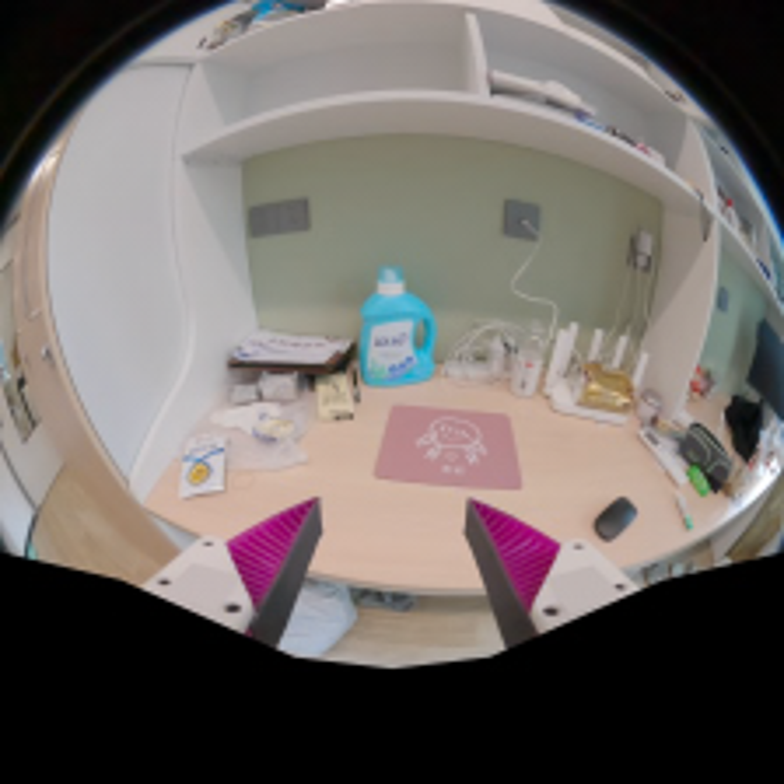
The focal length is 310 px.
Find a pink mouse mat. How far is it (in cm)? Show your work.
Position in the image: (446, 442)
Edge pixels: (384, 442), (517, 452)
Size in the image = √((517 − 384)² + (452 − 442)²) = 133 px
Actual size ≈ 25.9 cm
Distance = focal length × actual size / size in the image = 310 × 25.9 / 133 = 60.4 cm
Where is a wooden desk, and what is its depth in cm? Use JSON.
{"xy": [369, 526], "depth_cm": 42.8}
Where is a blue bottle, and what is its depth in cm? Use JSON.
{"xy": [397, 330], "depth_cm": 66.6}
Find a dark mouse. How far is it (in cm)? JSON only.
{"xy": [617, 519], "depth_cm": 37.4}
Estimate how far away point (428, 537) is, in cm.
41.2
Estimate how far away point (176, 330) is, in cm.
51.0
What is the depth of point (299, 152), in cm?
55.2
